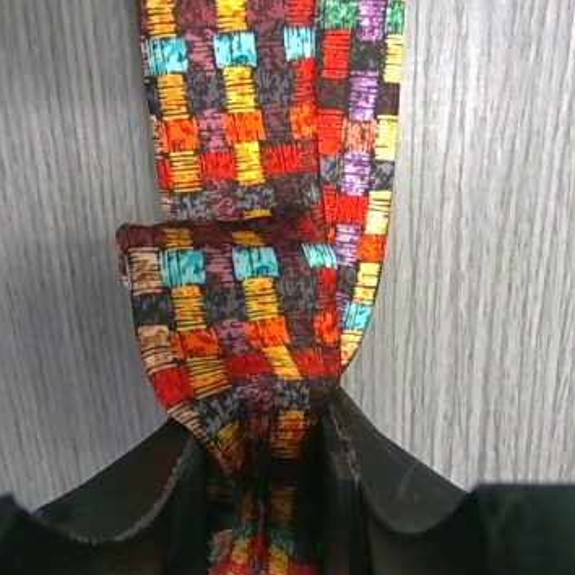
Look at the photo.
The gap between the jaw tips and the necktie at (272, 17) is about 0.080 metres.
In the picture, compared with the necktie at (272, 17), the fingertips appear lower.
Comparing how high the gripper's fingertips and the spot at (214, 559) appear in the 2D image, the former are higher.
